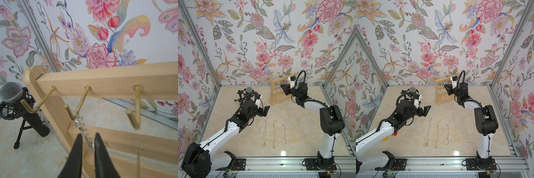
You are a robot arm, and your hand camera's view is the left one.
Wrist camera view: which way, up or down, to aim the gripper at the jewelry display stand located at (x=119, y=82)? up
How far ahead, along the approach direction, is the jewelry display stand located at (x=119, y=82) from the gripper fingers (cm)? roughly 0.6 cm
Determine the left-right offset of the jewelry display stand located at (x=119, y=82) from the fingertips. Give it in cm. 2.3 cm right
